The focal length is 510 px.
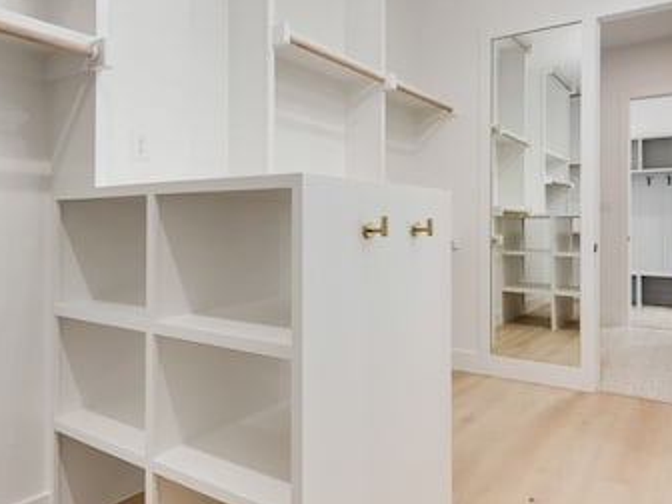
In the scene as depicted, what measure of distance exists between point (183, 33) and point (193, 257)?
0.96m

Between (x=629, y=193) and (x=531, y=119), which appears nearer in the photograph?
(x=531, y=119)

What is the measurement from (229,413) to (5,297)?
0.72 meters

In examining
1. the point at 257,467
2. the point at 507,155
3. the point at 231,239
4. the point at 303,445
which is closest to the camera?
the point at 303,445

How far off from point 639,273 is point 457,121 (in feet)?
11.6

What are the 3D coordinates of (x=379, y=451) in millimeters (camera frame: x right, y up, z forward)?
(118, -488, 1310)

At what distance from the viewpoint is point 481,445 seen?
2.19 m

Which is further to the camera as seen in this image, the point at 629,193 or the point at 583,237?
the point at 629,193

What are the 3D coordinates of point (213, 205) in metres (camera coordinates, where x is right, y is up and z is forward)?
(-0.36, 0.15, 1.66)

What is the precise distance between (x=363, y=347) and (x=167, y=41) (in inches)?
54.7

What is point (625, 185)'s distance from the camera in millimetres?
4060

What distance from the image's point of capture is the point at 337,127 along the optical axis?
8.74 ft

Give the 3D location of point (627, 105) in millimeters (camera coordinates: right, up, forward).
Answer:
(2506, 1263, 4029)

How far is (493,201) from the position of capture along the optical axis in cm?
312

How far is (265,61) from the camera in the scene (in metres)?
2.01

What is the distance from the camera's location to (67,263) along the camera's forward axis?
174 cm

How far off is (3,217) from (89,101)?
412mm

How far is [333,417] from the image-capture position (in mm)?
1161

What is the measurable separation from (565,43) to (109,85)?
2416 mm

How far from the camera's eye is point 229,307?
5.48 ft

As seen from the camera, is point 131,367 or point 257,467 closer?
point 257,467

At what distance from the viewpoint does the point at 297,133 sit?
2.46 metres

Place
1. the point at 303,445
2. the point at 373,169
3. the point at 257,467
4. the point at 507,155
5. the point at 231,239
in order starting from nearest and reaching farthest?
the point at 303,445, the point at 257,467, the point at 231,239, the point at 373,169, the point at 507,155
